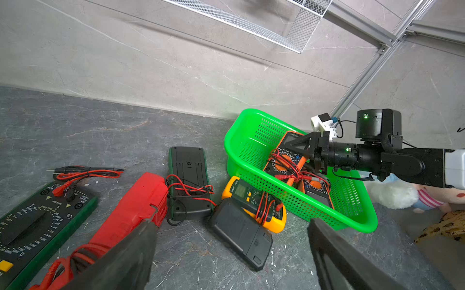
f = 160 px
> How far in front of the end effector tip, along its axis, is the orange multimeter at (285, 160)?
288 millimeters.
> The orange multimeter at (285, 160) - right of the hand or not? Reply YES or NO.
YES
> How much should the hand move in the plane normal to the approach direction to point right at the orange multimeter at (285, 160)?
138 millimeters right, 148 millimeters down.
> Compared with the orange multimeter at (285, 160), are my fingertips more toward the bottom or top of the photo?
Bottom.
